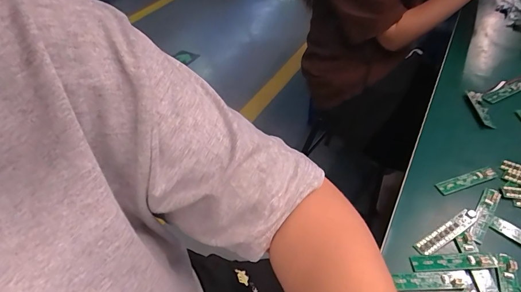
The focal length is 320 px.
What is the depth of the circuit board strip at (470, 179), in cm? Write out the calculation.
Edge pixels: (438, 190), (494, 171)
Real size ≈ 7.6 cm
Apparent size = √((494 − 438)² + (190 − 171)²) = 59 px
Distance from the camera = focal length × real size / apparent size = 320 × 7.6 / 59 = 41.2 cm
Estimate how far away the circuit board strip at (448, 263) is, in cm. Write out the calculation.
Edge pixels: (410, 263), (497, 260)
Real size ≈ 9.1 cm
Apparent size = √((497 − 410)² + (263 − 260)²) = 87 px
Distance from the camera = focal length × real size / apparent size = 320 × 9.1 / 87 = 33.5 cm
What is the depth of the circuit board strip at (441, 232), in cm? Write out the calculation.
Edge pixels: (418, 252), (476, 212)
Real size ≈ 8.0 cm
Apparent size = √((476 − 418)² + (252 − 212)²) = 70 px
Distance from the camera = focal length × real size / apparent size = 320 × 8.0 / 70 = 36.6 cm
